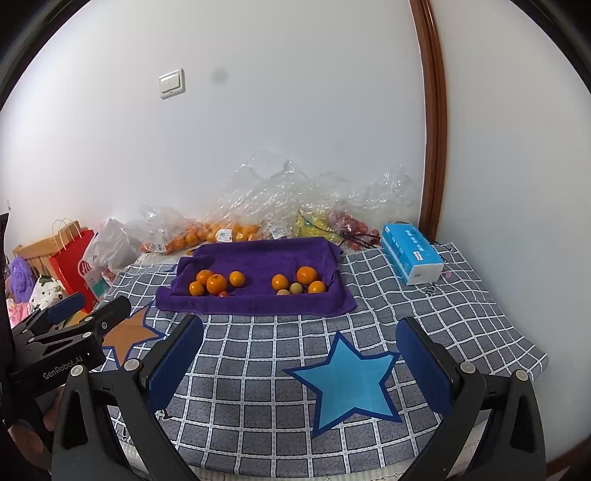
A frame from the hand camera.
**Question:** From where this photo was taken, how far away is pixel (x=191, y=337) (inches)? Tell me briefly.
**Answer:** 3.7 in or so.

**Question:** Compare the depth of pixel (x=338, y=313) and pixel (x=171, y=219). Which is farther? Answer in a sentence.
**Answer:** That's pixel (x=171, y=219).

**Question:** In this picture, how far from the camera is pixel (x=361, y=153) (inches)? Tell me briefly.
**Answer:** Around 24.2 in.

